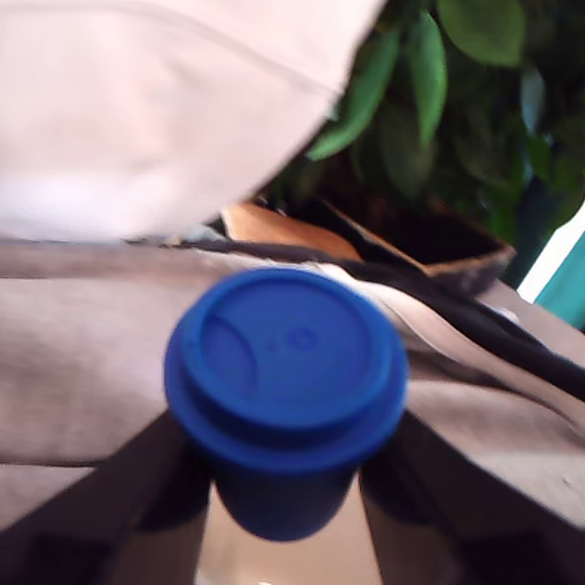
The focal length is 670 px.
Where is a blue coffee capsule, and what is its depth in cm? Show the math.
Pixel: (286, 381)
Opposite edges: (178, 323), (368, 458)
Apparent span = √((368 − 178)² + (458 − 323)²) = 233 px
Real span ≈ 3.1 cm
Distance from the camera = focal length × real span / apparent span = 670 × 3.1 / 233 = 8.9 cm
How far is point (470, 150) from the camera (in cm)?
45.8
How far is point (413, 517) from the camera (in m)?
0.09
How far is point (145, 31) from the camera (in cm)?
25.6
